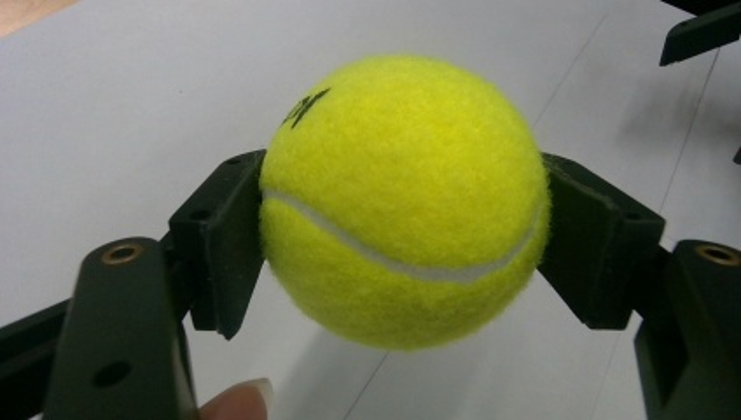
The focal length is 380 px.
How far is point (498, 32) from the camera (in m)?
0.300
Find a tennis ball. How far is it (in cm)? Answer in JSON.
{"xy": [404, 209], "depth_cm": 7.3}
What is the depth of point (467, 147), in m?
0.075
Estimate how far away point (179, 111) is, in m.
0.226
